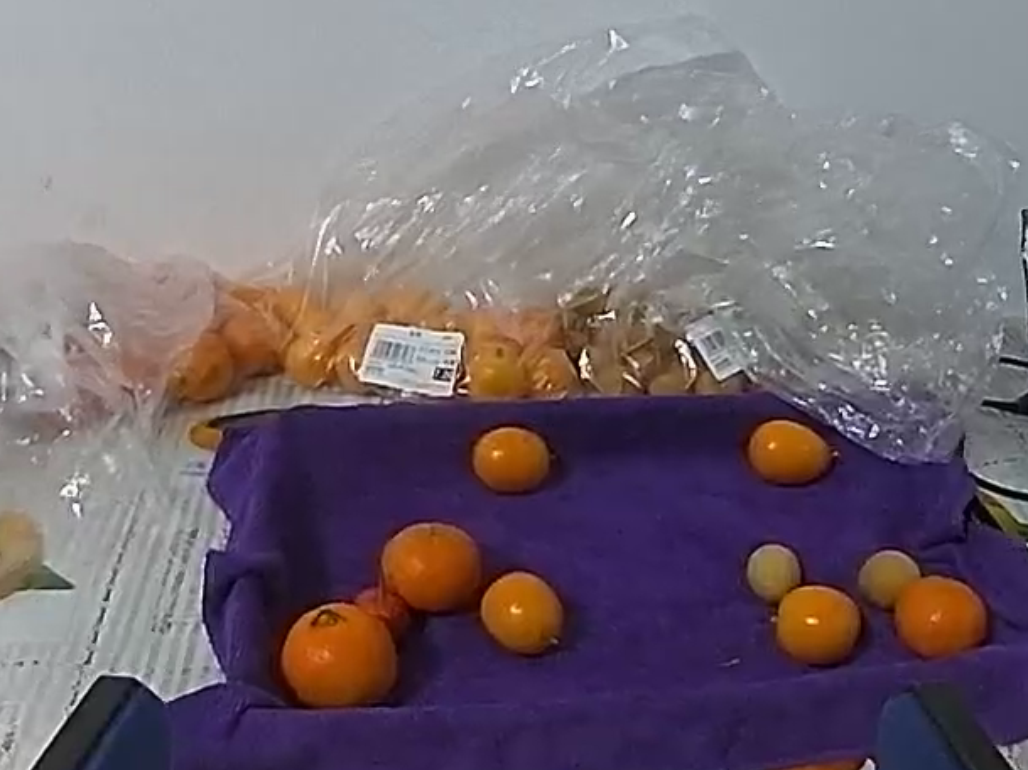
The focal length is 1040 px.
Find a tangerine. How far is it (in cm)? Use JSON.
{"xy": [338, 656], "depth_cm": 36.5}
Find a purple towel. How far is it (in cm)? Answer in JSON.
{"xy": [459, 738], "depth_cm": 34.0}
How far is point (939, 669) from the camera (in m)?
0.358
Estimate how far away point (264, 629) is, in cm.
38.3
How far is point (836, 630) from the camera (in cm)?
39.1
